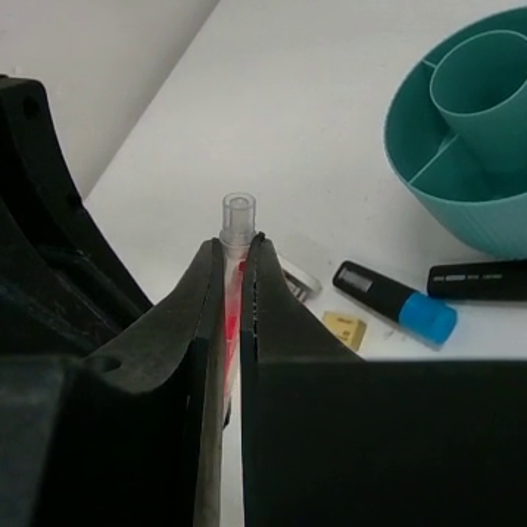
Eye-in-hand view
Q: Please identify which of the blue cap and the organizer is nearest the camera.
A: the organizer
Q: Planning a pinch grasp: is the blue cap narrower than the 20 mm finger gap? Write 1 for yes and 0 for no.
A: 0
